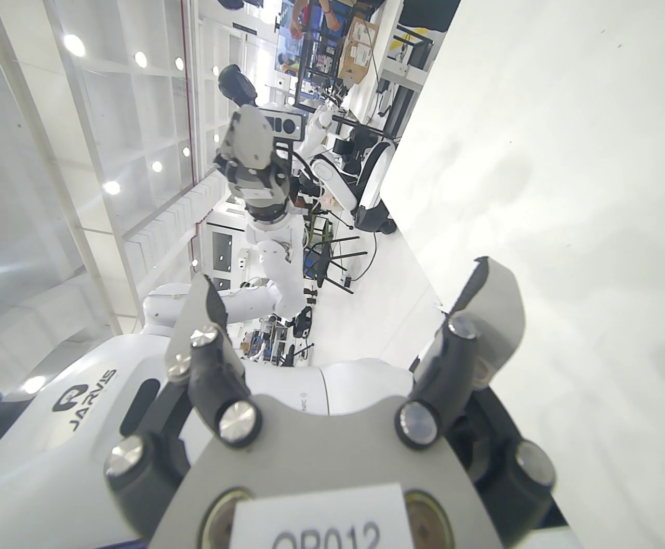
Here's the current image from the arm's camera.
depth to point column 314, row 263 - 2.74 meters
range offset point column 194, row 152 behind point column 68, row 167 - 2.24 meters
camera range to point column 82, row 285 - 3.59 meters
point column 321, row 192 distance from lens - 2.67 meters
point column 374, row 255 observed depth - 2.44 meters
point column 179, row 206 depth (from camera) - 4.78 meters
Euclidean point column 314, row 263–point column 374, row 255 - 0.71 meters
